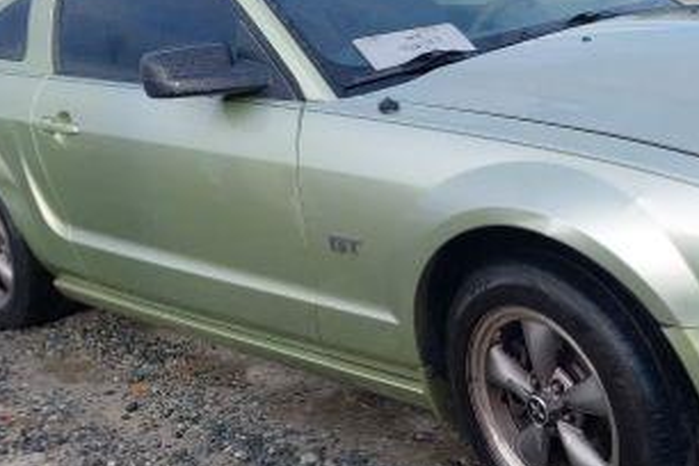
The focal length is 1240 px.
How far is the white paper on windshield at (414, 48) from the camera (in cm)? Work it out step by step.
Endpoints: (361, 56), (470, 39)
Actual size ≈ 32.0 cm
Apparent size = √((470 - 361)² + (56 - 39)²) = 110 px
Depth = focal length · actual size / apparent size = 1240 · 32.0 / 110 = 360.7 cm
